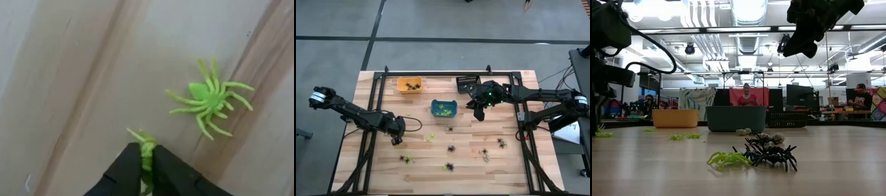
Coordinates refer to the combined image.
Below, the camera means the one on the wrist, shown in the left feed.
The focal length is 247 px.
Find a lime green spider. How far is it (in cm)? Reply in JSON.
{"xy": [145, 149], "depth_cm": 10.0}
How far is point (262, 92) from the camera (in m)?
0.102
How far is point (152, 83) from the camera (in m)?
0.103
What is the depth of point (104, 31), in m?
0.101
